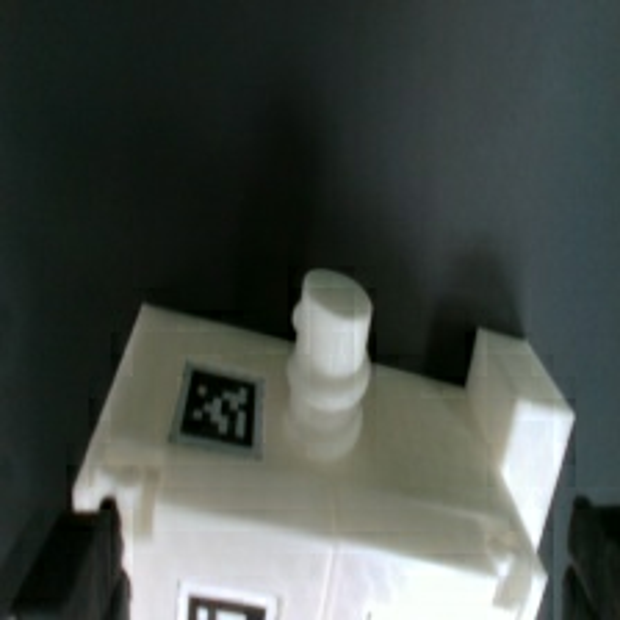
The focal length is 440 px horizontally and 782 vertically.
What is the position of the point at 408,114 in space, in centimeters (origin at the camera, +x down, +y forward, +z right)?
(-3.5, 14.4, 3.1)

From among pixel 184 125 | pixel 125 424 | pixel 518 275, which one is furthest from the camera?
pixel 518 275

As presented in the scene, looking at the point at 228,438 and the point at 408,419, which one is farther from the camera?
the point at 408,419

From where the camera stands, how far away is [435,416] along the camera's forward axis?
0.499 ft

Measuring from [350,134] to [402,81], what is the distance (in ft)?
0.063

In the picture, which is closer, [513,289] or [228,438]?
[228,438]

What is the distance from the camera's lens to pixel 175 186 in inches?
5.65

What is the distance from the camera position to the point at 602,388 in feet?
0.579

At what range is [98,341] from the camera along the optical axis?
154 mm

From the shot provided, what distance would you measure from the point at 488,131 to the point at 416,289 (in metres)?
0.038

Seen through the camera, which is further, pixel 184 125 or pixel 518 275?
pixel 518 275

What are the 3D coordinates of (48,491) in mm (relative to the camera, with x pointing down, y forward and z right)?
(40, 166, -101)

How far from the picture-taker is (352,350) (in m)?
0.119

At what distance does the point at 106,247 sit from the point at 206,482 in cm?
6.6

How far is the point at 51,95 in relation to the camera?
5.28 inches

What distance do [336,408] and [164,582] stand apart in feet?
0.164

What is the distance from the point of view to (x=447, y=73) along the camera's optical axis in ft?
0.466

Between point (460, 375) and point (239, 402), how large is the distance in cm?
8.7

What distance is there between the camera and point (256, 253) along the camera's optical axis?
15.1 centimetres

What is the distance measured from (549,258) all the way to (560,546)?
0.081 m

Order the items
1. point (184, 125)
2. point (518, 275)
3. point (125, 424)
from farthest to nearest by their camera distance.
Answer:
point (518, 275) → point (184, 125) → point (125, 424)

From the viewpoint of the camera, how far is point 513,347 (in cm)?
16.1

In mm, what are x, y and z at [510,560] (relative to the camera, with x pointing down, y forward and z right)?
(39, 119, 53)
